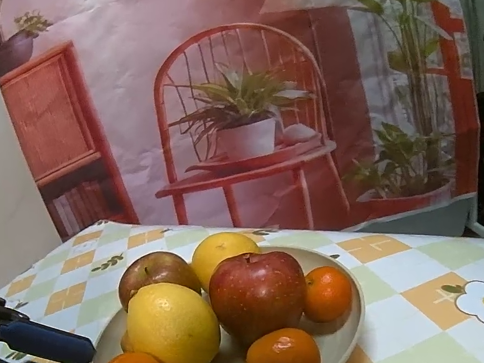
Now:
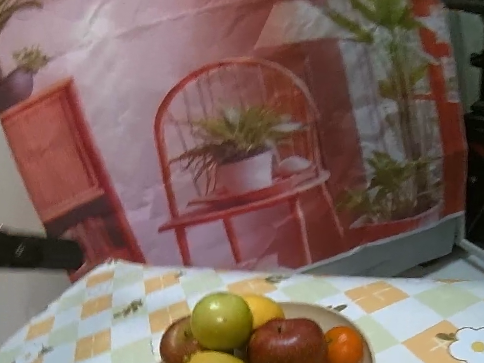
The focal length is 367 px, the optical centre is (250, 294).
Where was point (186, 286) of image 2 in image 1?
[170, 240]
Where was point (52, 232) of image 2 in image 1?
[47, 195]
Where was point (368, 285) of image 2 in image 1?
[366, 237]
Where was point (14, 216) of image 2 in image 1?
[10, 181]
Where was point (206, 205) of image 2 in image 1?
[206, 171]
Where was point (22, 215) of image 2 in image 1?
[18, 178]
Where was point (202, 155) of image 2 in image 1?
[203, 119]
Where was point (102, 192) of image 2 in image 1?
[98, 156]
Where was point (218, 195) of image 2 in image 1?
[219, 161]
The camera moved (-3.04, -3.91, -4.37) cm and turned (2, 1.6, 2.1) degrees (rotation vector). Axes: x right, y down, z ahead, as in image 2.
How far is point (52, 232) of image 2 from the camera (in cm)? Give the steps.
In image 1: (47, 195)
Lens distortion: too large to triangulate
Depth ≈ 80.4 cm
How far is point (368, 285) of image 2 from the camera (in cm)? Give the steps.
In image 1: (366, 237)
Lens distortion: too large to triangulate
Depth ≈ 40.5 cm
